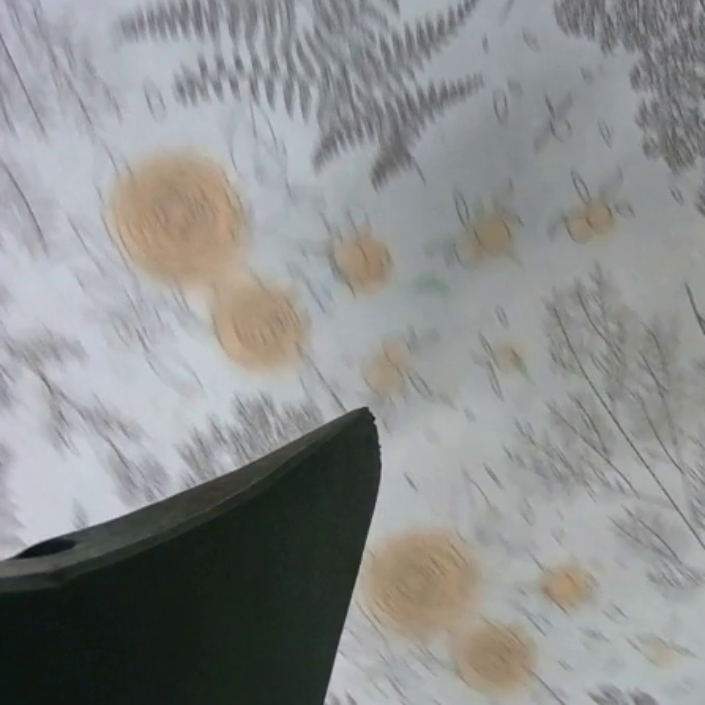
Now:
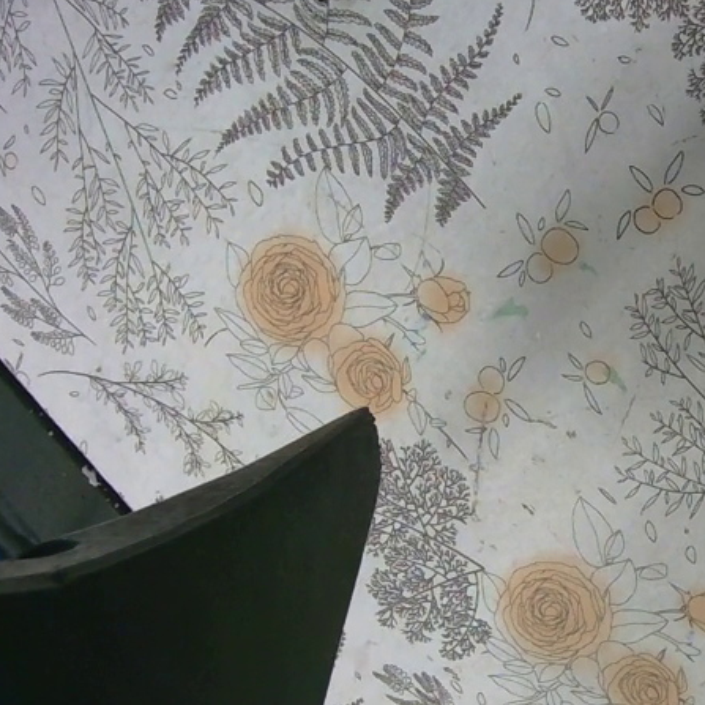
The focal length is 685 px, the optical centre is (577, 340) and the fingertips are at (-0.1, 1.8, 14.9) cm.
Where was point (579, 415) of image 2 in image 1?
[480, 398]
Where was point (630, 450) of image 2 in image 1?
[523, 436]
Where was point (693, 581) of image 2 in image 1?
[557, 561]
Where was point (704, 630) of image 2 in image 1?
[559, 606]
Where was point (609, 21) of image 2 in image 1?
[580, 37]
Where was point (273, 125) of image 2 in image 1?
[195, 36]
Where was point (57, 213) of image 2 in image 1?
out of view
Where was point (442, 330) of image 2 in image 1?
[354, 294]
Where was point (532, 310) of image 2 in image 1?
[453, 290]
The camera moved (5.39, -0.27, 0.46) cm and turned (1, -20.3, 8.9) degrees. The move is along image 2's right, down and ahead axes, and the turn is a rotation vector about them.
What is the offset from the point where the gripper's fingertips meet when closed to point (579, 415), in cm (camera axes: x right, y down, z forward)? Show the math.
Same point in image 1: (480, 398)
Lens distortion: small
Corrected for the turn = (480, 398) rotated by (-1, 20.3, -8.9) degrees = (736, 406)
Parallax in x = 736 - 579 = 157 px
Pixels from centre = 736 - 577 = 159 px
Depth = (focal length * move right - pixels from centre * move ahead) / parallax = (685 * 5.39 - 159 * 0.46) / 157 = (3692.15 - 73.14) / 157 = 3619.01 / 157 = 23.1 cm
Right of the camera = (x - centre x) * depth / focal length = (579 - 577) * 23.1 / 685 = 0.1 cm
Down from the camera = (y - centre y) * depth / focal length = (415 - 340) * 23.1 / 685 = 2.5 cm
From the fingertips = (right, down, depth) - fingertips = (0.1, 2.5, 23.1) - (-0.1, 1.8, 14.9) = (0.2, 0.7, 8.2) cm
Between the fingers? no
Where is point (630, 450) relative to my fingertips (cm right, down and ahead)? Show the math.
Same point in image 1: (523, 436)
Lens distortion: small
Corrected for the turn = (523, 436) rotated by (-1, 20.3, -8.9) degrees = (788, 440)
Parallax in x = 788 - 630 = 158 px
Pixels from centre = 788 - 577 = 211 px
Depth = (focal length * move right - pixels from centre * move ahead) / parallax = (685 * 5.39 - 211 * 0.46) / 158 = (3692.15 - 97.06) / 158 = 3595.09 / 158 = 22.8 cm
Right of the camera = (x - centre x) * depth / focal length = (630 - 577) * 22.8 / 685 = 1.8 cm
Down from the camera = (y - centre y) * depth / focal length = (450 - 340) * 22.8 / 685 = 3.7 cm
From the fingertips = (right, down, depth) - fingertips = (1.8, 3.7, 22.8) - (-0.1, 1.8, 14.9) = (1.9, 1.9, 7.9) cm
Between the fingers? no
